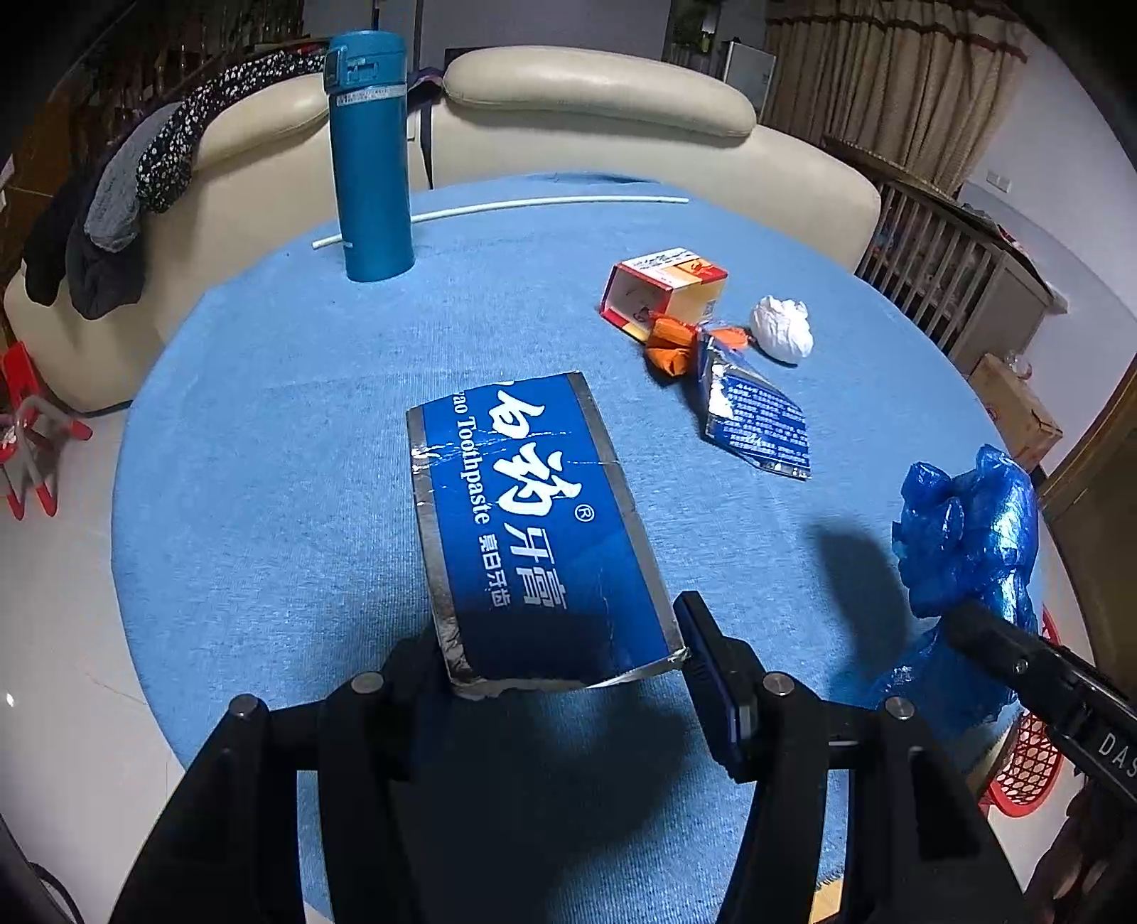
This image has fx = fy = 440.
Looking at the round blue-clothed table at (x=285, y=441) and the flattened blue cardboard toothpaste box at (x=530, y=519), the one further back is the round blue-clothed table.
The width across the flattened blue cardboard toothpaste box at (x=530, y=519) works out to 0.053 m.
